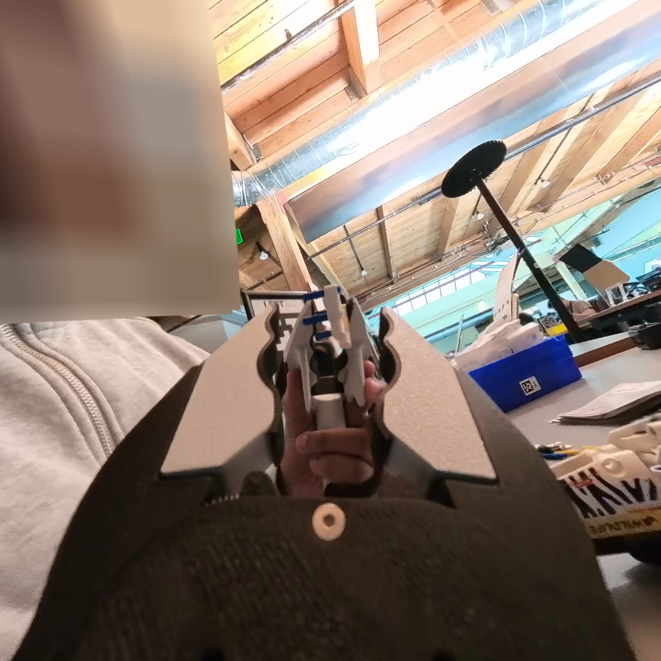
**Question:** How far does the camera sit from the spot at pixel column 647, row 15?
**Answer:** Around 2207 mm.

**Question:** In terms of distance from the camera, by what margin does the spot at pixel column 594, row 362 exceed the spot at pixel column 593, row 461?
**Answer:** Around 565 mm.

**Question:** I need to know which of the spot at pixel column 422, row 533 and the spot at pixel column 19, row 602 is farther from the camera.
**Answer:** The spot at pixel column 19, row 602.

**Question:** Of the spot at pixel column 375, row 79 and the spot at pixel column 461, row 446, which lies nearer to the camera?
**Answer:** The spot at pixel column 461, row 446.

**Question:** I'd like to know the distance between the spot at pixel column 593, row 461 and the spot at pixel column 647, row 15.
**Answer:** Around 4065 mm.

